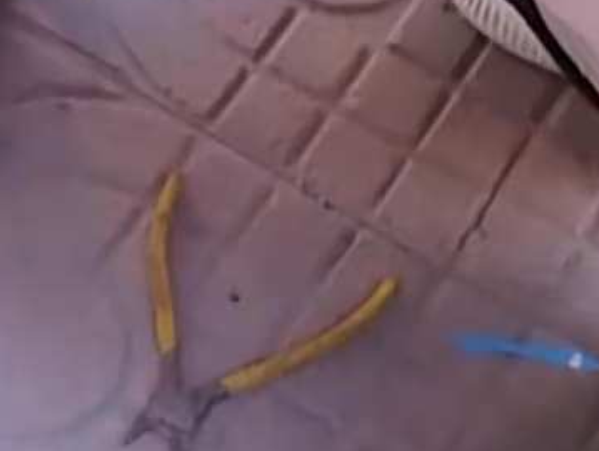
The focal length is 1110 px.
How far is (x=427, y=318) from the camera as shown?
560 mm

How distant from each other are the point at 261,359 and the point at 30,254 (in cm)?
13.2

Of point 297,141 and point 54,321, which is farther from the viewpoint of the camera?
point 297,141

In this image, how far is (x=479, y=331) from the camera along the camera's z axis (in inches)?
21.97

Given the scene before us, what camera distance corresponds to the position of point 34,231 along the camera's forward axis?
22.58 inches

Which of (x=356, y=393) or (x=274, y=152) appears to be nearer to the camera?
(x=356, y=393)

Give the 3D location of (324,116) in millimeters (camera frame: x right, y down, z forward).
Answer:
(13, -59, 612)

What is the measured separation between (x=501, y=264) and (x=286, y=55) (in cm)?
16.7

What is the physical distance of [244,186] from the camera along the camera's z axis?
0.592 metres

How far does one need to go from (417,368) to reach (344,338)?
0.039 m

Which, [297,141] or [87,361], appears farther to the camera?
[297,141]

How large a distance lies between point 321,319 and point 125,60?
188 millimetres

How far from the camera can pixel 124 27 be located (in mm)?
633

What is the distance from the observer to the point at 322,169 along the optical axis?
1.959ft

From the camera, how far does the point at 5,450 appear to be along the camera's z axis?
522 millimetres

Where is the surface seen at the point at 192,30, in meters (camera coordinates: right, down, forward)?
(-0.061, -0.110, 0.632)

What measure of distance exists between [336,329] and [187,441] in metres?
0.093

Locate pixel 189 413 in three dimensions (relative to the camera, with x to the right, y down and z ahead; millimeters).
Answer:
(-53, 90, 528)

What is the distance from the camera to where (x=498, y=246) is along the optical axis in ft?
1.902

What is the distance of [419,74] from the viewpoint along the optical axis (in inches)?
24.55

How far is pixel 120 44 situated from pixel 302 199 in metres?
0.141
